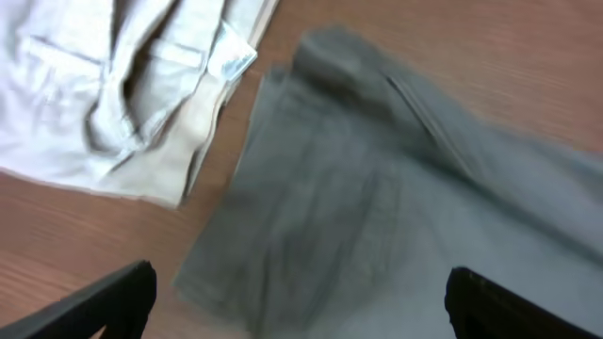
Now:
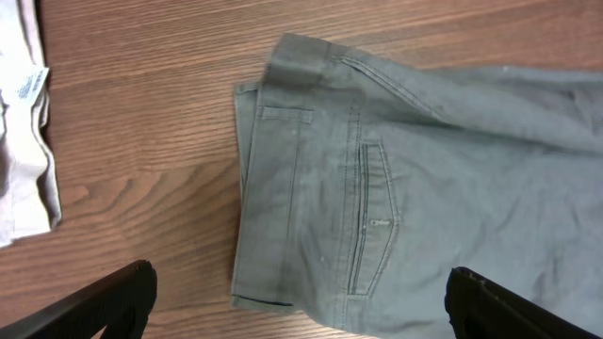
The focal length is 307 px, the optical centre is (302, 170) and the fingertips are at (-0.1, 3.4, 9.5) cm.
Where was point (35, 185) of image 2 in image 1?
[191, 155]
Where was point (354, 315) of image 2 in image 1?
out of view
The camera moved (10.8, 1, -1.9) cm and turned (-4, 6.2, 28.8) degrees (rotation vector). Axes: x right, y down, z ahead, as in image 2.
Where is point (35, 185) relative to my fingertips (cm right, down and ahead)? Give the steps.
Match in image 1: (191, 155)
Lens distortion: small
With the camera's turn undone = (191, 155) rotated by (4, -6.2, -28.8) degrees = (155, 200)
Shift in x = 155 - 35 = 120 px
Pixels from centre = 155 - 302 = -147 px
Depth = (focal length * move right - pixels from centre * move ahead) / shift = (307 * 10.8 - (-147) * (-1.9)) / 120 = (3315.6 - 279.3) / 120 = 3036.3 / 120 = 25.3 cm
Right of the camera ~ -22.4 cm
Down from the camera ~ 1.2 cm
Offset = (right, down, depth) - fingertips = (-22.4, 1.2, 25.3) - (-0.1, 3.4, 9.5) = (-22.3, -2.2, 15.8) cm
Would the fingertips close on that exact spot? no
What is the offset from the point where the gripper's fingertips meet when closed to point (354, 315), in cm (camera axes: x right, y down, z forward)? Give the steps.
Match in image 1: out of view, so can't triangulate
Estimated depth ~ 28.1 cm
Right of the camera ~ 4.8 cm
Down from the camera ~ 13.5 cm
Offset = (right, down, depth) - fingertips = (4.8, 13.5, 28.1) - (-0.1, 3.4, 9.5) = (4.9, 10.1, 18.6) cm
Would the fingertips close on that exact spot? no
